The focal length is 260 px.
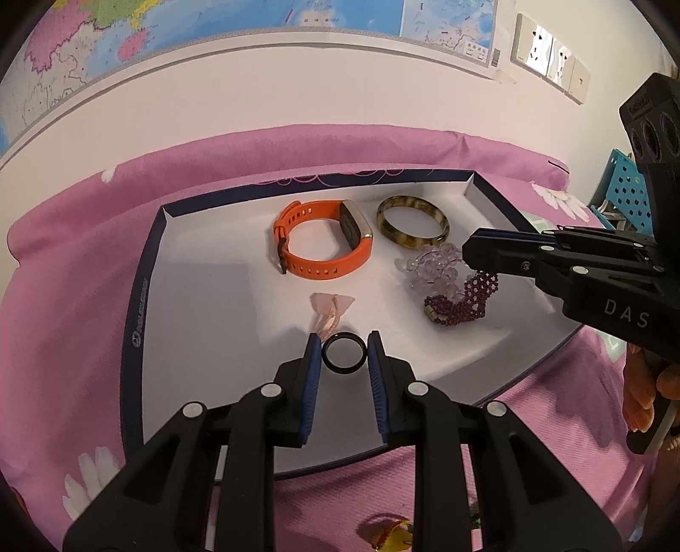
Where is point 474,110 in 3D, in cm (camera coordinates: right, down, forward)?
(18.0, -22.4, 27.4)

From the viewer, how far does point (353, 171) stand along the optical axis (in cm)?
20.5

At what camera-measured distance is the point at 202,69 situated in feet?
0.550

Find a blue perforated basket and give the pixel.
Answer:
(628, 195)

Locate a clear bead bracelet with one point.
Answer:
(429, 270)

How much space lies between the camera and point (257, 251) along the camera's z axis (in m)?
0.175

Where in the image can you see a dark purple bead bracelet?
[459,305]

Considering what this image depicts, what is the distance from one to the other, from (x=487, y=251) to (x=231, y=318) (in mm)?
146

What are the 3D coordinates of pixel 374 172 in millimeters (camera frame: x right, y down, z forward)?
(27, -86, 209)

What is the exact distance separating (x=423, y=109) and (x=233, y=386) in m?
0.336

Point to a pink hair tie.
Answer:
(331, 312)

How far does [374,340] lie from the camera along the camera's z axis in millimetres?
113

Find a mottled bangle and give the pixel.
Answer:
(412, 221)

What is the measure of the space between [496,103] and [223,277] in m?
0.404

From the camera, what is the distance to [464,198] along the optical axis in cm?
24.9

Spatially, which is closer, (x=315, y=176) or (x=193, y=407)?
(x=193, y=407)

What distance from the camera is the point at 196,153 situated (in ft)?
0.712

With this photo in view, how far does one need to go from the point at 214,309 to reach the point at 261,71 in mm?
226

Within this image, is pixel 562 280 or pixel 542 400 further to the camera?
pixel 542 400

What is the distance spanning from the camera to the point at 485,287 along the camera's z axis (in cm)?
13.7

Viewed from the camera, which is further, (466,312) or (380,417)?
(466,312)

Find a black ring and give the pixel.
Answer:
(343, 353)

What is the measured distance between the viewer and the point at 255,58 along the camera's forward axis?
0.586ft
